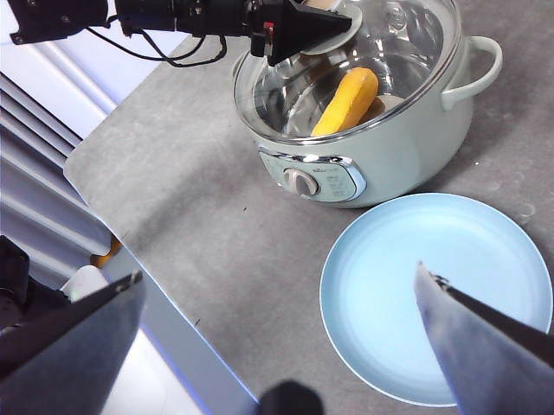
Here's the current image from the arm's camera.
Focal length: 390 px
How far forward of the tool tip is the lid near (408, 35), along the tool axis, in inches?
15.1 inches
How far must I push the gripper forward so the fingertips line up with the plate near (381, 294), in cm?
21.8 centimetres
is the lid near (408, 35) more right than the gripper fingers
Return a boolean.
true
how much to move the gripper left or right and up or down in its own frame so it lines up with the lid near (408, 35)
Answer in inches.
5.7 inches right and 3.6 inches up
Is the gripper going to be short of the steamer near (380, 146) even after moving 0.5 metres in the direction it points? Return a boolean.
false
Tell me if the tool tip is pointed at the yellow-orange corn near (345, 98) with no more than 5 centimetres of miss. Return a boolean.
false
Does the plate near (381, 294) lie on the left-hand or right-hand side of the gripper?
right
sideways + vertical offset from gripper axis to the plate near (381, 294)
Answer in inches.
3.9 inches right and 6.0 inches down
